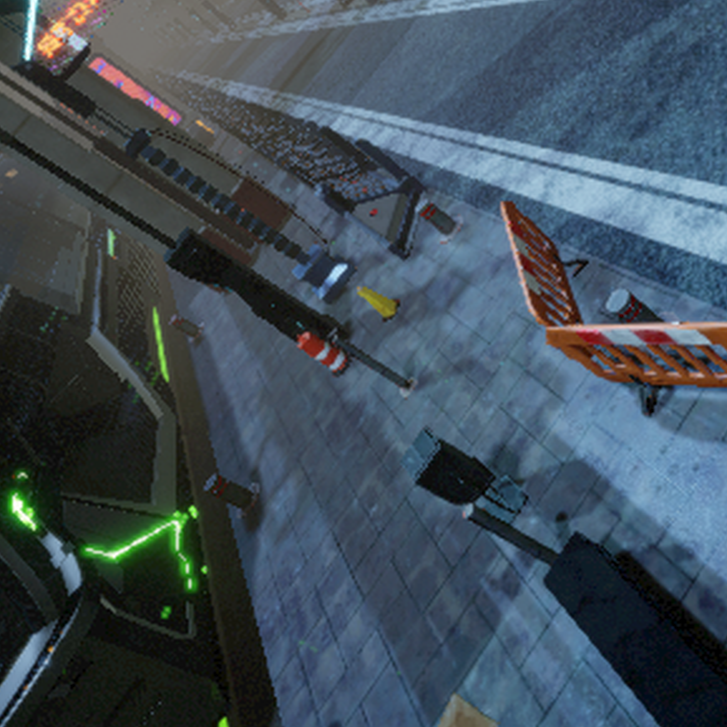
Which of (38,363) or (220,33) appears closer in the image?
(38,363)

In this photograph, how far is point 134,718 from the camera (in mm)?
9242

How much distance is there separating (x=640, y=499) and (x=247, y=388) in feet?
27.9

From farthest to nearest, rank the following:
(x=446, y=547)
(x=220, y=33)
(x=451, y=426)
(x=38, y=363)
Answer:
(x=220, y=33) > (x=38, y=363) > (x=451, y=426) > (x=446, y=547)

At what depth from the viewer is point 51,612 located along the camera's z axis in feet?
28.2

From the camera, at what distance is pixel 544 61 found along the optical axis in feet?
36.6

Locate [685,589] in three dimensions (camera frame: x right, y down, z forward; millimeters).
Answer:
(2054, 1418, 5143)

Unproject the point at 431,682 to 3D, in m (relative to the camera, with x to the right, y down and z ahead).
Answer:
(0.59, 2.36, 6.72)

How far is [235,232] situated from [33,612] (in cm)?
1002

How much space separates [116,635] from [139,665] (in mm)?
378

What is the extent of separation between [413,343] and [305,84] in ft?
54.5

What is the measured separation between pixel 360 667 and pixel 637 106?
6.21 meters

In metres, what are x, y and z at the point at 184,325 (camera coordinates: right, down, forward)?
(-3.39, -0.91, 17.31)

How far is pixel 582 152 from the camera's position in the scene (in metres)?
8.91

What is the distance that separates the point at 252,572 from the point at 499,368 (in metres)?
3.85

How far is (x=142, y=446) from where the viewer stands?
498 inches

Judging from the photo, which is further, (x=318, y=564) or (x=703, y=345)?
(x=318, y=564)

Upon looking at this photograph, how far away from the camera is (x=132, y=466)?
1210cm

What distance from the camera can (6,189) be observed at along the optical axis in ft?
81.0

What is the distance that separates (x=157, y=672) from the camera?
29.8 feet

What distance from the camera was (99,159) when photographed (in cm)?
1573

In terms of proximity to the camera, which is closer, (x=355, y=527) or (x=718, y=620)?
(x=718, y=620)

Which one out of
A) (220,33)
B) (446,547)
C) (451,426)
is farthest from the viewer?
(220,33)
